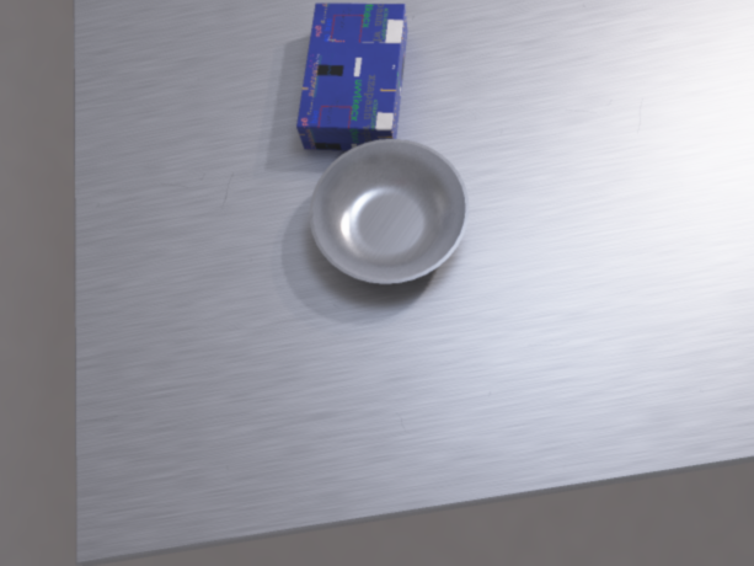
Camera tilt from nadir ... 22°
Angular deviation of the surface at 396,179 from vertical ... 58°
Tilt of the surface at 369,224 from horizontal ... 0°
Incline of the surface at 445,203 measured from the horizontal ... 42°
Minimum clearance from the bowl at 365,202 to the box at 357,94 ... 5 millimetres
